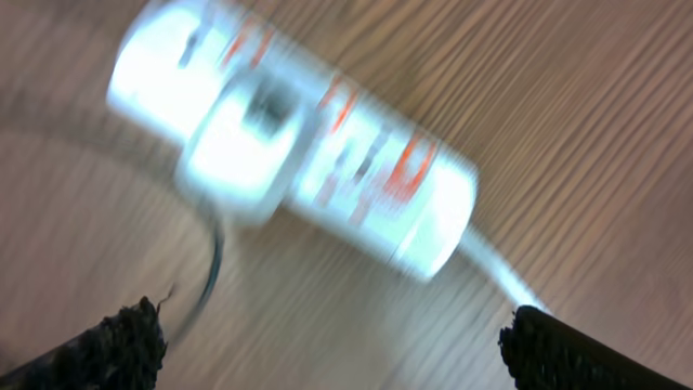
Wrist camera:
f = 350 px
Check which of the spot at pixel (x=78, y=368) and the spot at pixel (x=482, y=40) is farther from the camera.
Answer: The spot at pixel (x=482, y=40).
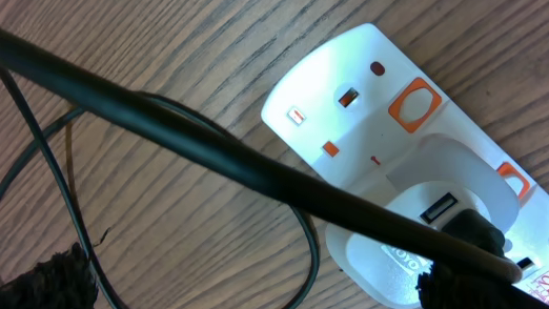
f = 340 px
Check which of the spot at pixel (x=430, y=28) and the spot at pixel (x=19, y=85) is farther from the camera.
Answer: The spot at pixel (x=19, y=85).
